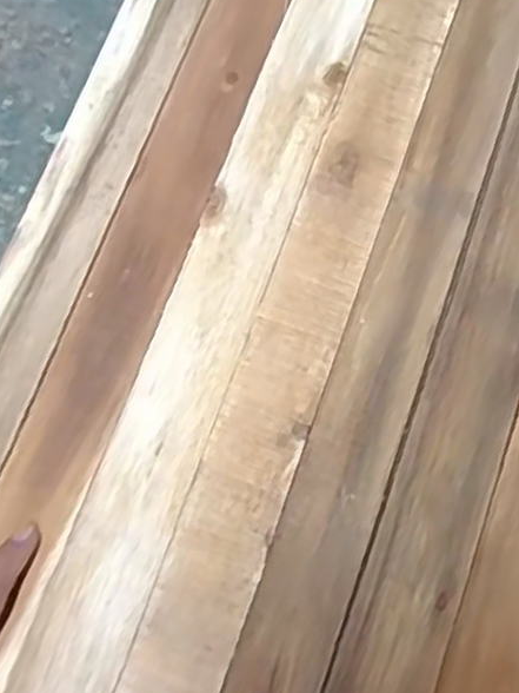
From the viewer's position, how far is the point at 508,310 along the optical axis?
0.468m

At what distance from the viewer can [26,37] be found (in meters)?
0.574

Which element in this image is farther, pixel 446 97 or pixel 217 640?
pixel 446 97

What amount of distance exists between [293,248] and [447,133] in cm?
12.6

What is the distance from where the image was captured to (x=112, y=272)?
0.497 metres

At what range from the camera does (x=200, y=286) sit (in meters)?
0.489

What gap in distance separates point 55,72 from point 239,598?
373 mm

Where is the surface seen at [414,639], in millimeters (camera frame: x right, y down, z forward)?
(85, 156, 428)

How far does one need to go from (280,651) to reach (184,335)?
0.610ft

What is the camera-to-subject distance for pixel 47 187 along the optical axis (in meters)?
0.516

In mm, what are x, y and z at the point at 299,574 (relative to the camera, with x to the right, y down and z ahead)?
(24, 125, 445)

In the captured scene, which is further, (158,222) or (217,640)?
(158,222)

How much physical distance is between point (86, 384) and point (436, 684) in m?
0.258

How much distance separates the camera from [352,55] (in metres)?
0.522

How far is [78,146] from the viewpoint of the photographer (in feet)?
1.711

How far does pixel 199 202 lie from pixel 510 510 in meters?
0.263

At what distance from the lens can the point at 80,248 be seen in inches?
19.77

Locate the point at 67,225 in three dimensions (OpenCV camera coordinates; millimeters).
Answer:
(-118, -77, 508)

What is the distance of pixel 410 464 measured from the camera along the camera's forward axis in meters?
0.452
